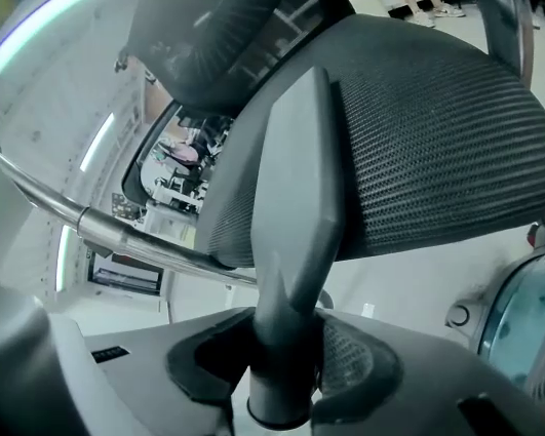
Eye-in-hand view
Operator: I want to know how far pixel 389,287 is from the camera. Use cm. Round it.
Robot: 36 centimeters
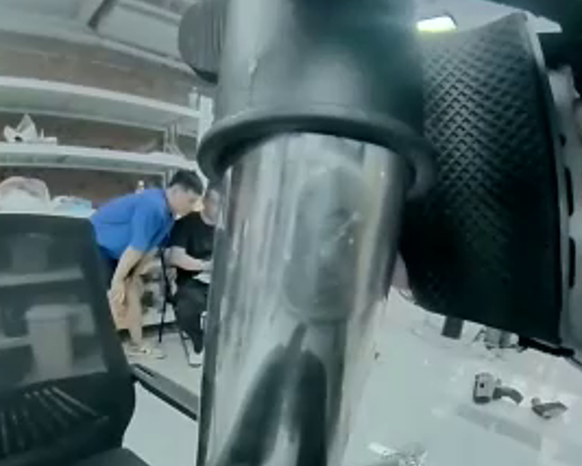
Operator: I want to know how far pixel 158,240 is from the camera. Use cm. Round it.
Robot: 196 centimeters
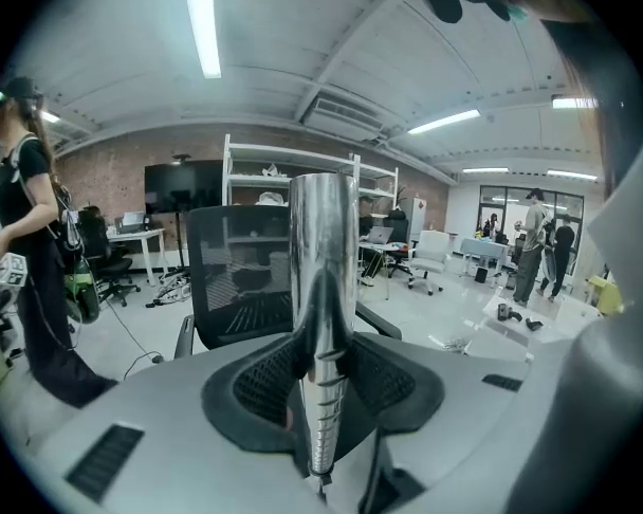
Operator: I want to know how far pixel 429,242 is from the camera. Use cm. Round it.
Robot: 234 centimeters
